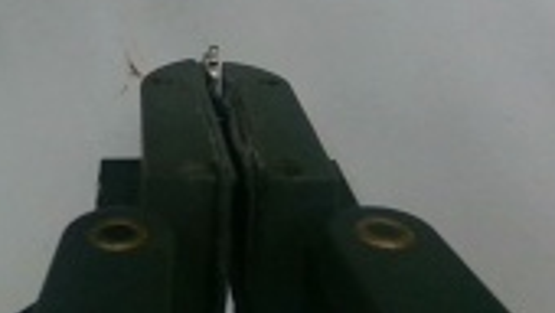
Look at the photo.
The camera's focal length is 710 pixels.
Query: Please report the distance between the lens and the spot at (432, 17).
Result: Approximately 15.8 cm.
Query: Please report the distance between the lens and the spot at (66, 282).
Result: Approximately 6.4 cm.
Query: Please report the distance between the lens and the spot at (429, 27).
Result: Approximately 15.7 cm.
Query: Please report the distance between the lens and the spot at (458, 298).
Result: Approximately 6.8 cm.
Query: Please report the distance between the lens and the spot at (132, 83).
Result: Approximately 14.7 cm.
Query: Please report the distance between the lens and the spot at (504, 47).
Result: Approximately 15.6 cm.
